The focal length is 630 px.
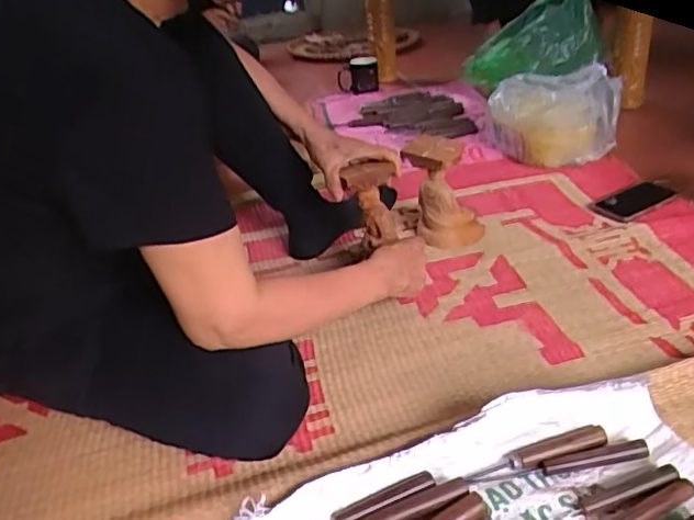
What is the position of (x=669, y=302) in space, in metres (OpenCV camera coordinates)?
(0.451, 0.059, 0.863)

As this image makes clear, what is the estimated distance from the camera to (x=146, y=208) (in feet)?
1.922

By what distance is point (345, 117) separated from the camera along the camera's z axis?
5.521 feet

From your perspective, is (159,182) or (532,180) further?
(532,180)

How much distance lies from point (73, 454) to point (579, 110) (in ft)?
3.512

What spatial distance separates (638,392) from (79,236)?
0.601m

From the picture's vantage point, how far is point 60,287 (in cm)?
67.0

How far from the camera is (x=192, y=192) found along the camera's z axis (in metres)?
0.576

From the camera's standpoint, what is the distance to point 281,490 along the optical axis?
0.624m

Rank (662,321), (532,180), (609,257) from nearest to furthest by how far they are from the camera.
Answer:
(662,321) → (609,257) → (532,180)

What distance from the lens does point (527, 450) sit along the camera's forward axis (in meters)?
0.639

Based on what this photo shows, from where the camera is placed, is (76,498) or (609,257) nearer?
(76,498)

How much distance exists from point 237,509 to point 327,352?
0.266 metres

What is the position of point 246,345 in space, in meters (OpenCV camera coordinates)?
(-0.107, 0.091, 0.670)

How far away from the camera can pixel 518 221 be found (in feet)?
3.635

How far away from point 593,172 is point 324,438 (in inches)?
32.16

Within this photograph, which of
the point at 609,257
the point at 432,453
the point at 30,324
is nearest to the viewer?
the point at 432,453

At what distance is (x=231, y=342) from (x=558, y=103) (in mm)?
918

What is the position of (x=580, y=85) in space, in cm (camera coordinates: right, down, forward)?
(48.1, -36.1, 127.4)

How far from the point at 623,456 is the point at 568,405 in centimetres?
7.1

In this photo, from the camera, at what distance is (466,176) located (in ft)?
4.294

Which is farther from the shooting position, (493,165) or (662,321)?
(493,165)

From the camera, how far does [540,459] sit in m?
0.629
